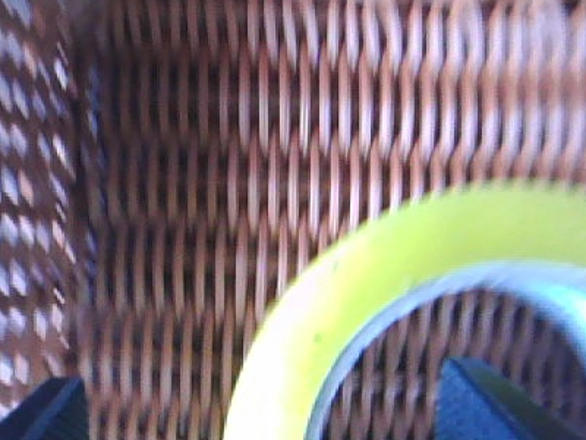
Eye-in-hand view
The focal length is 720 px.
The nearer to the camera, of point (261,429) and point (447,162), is point (261,429).
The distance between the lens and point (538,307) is 8 inches.
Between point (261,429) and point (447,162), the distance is 4 inches.
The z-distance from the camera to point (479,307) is 8 inches.
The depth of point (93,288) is 8 inches.
